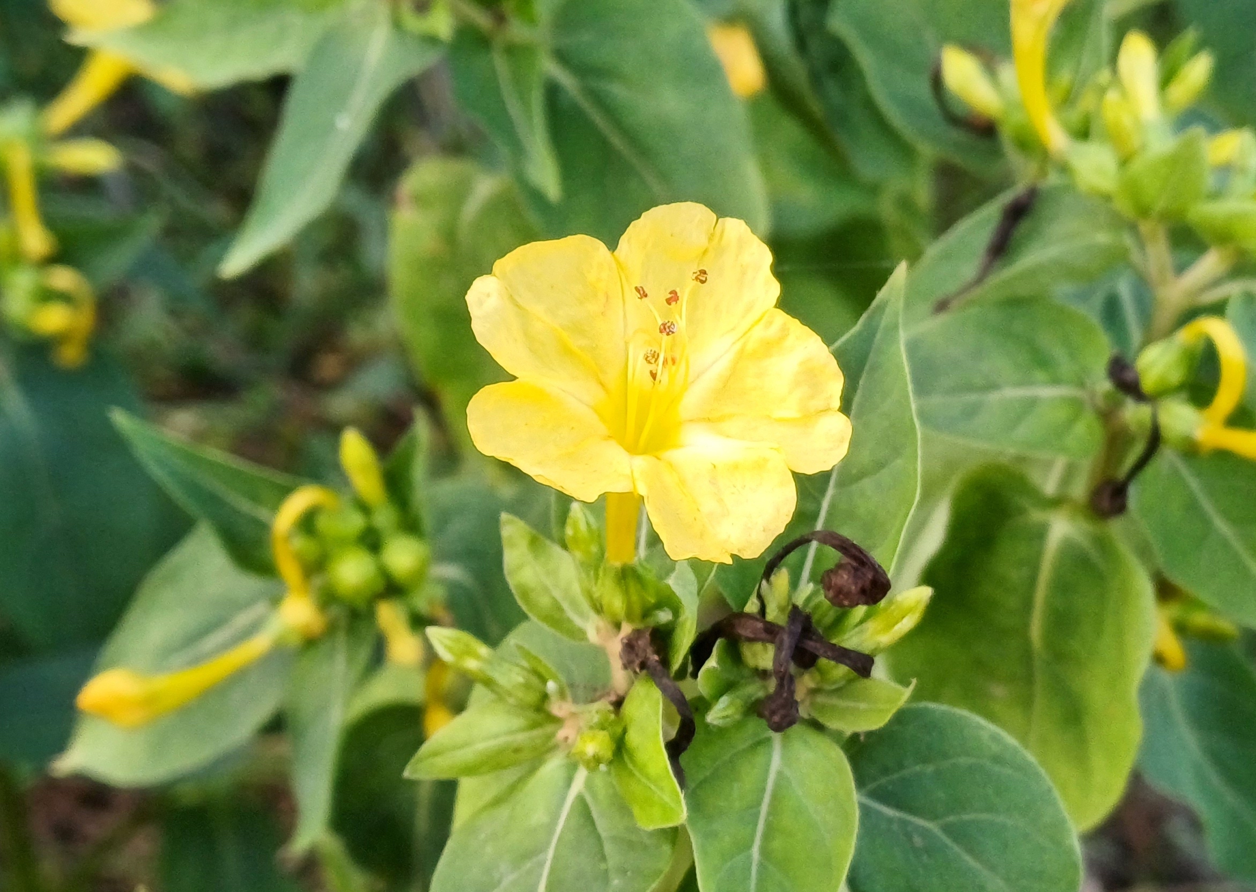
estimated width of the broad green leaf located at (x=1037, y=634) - 2.3 cm
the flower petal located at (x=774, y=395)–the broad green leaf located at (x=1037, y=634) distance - 4.5 cm
